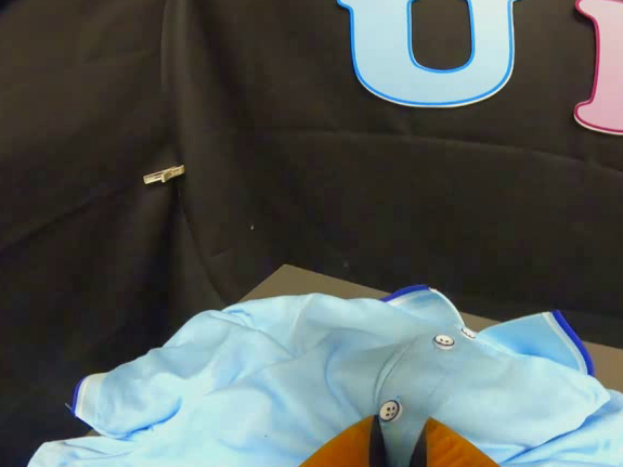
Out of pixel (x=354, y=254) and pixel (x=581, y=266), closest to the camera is pixel (x=581, y=266).
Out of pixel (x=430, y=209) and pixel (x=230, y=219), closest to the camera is pixel (x=430, y=209).
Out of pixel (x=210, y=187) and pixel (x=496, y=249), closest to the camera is pixel (x=496, y=249).
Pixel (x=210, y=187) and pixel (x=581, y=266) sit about 883 mm from each other.
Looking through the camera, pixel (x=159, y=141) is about 820 mm away.
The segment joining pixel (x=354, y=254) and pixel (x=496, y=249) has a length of 333 mm.
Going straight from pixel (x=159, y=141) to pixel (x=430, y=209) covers 681 mm.
